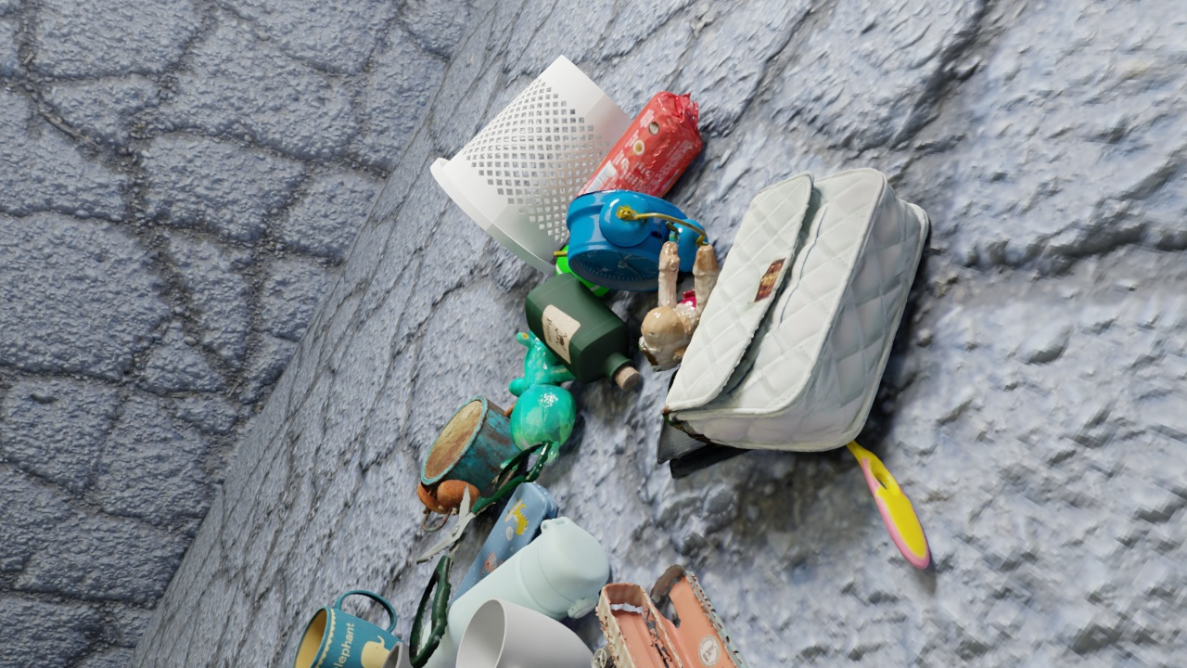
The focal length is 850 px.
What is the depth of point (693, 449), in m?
0.633
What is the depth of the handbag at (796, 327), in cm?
56.5
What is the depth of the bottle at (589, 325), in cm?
80.4
